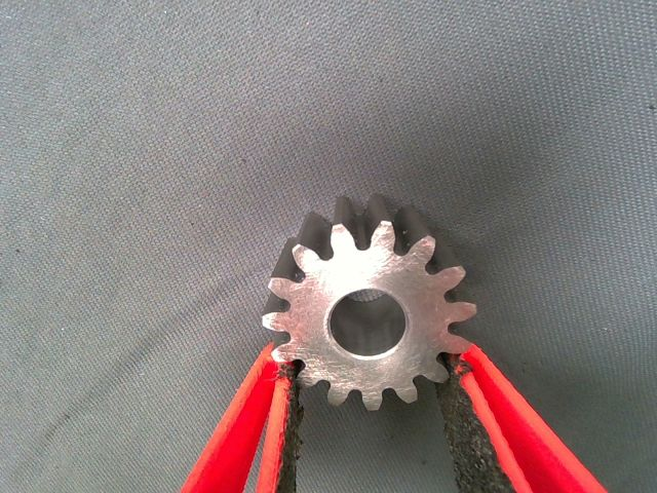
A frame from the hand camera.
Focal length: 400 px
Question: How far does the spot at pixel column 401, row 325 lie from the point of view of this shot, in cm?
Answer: 7.7

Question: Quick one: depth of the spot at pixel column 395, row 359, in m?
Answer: 0.078

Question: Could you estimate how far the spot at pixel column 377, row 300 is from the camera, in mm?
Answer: 89

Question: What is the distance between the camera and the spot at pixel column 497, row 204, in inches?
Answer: 3.7

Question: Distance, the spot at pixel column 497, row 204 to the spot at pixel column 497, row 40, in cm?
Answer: 3.5

